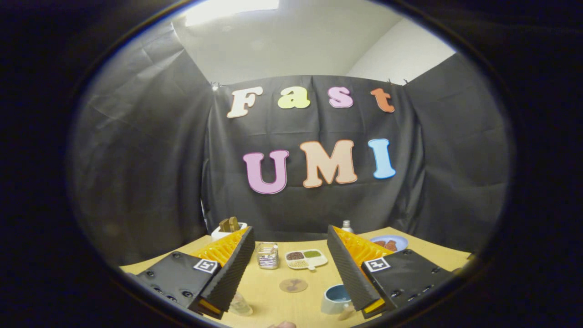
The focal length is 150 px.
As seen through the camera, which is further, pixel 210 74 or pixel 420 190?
pixel 210 74

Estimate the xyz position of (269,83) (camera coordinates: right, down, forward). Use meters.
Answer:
(-0.224, -0.845, 1.052)

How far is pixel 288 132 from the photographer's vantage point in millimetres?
957

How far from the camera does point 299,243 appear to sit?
0.680 meters

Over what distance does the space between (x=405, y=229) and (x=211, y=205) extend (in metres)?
1.344

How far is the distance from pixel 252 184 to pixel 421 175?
3.838ft

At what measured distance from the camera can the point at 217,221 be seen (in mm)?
869

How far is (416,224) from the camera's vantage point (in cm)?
72.0

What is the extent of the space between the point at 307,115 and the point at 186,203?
3.326 feet

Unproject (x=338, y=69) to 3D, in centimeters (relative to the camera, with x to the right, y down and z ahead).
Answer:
(63.6, -170.3, 166.6)

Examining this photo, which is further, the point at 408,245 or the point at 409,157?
the point at 409,157

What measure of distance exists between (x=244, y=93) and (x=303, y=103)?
1.661 feet

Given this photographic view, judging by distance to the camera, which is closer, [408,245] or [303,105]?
[408,245]

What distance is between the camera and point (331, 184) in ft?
2.886

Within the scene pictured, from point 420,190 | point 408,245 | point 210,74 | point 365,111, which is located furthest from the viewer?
point 210,74

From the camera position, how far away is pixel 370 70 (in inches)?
52.26

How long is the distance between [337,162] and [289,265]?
70.0 cm

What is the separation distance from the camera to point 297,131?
95.6 cm

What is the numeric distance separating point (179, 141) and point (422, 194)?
160.3cm

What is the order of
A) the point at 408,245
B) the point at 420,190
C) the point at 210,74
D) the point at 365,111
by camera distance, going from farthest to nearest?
the point at 210,74 → the point at 365,111 → the point at 420,190 → the point at 408,245

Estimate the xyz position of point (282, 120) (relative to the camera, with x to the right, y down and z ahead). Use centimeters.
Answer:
(-9.1, -38.8, 97.8)

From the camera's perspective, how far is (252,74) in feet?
4.657

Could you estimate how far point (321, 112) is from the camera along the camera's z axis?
979 millimetres
